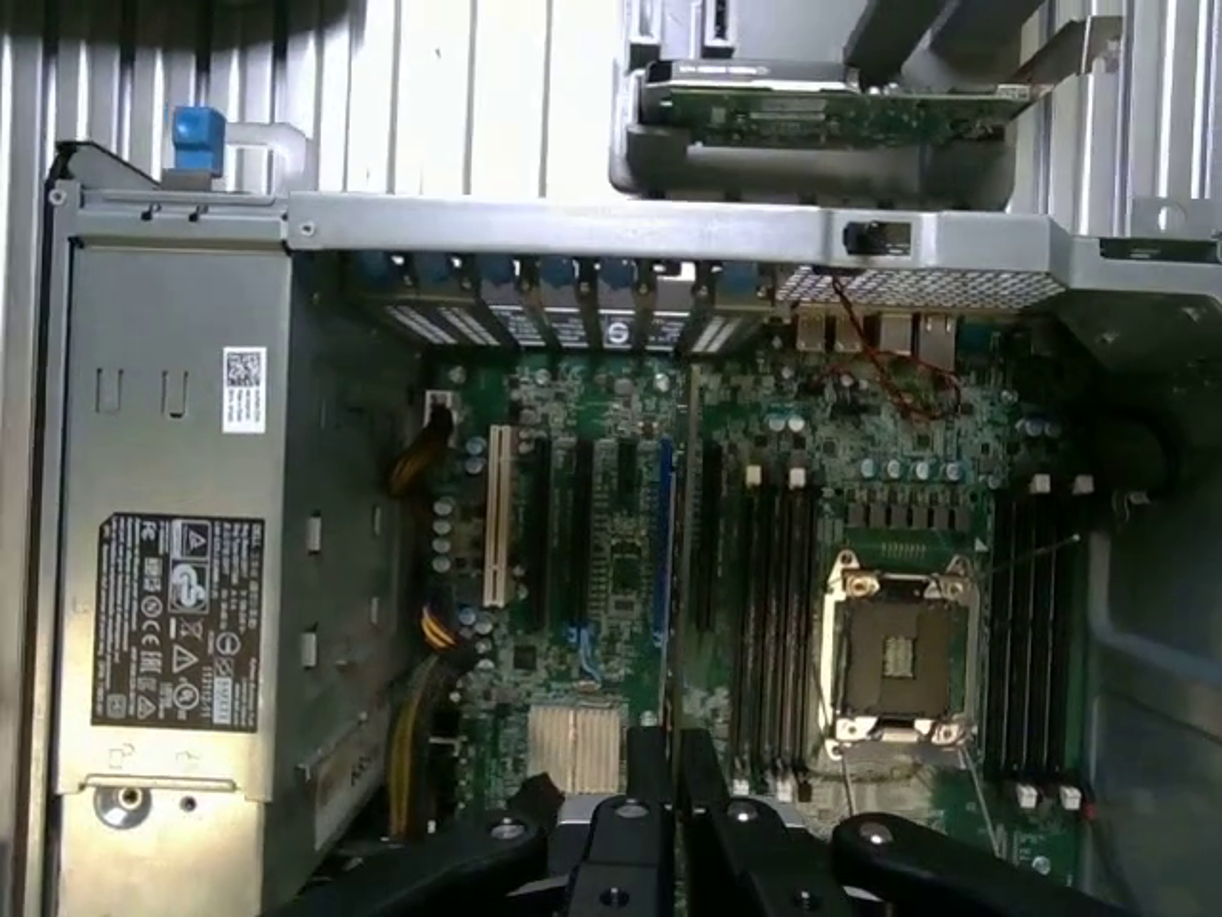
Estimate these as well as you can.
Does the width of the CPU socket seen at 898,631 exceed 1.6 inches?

Yes.

